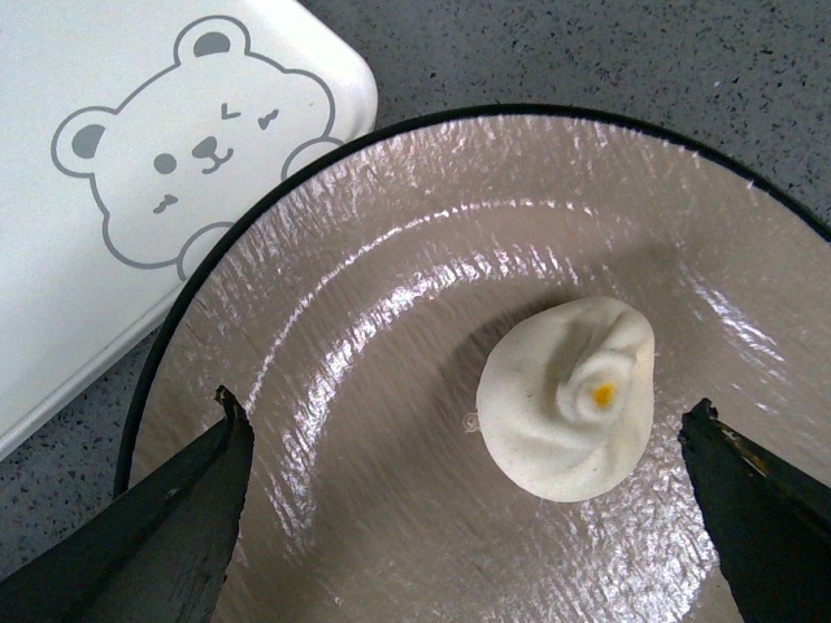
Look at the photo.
The plate at pixel 351,310 lies ahead of the gripper tips, along the gripper axis, by 6.6cm.
In the left-right direction, the plate at pixel 351,310 is displaced from the claw by 2.9cm to the left.
